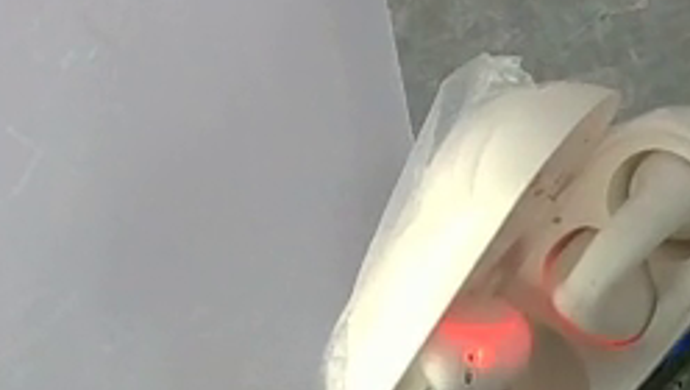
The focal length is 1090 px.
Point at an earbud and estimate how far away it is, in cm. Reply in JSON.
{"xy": [602, 296], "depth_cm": 13.8}
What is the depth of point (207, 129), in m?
0.670
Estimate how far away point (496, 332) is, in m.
0.139
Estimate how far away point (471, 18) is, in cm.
56.7
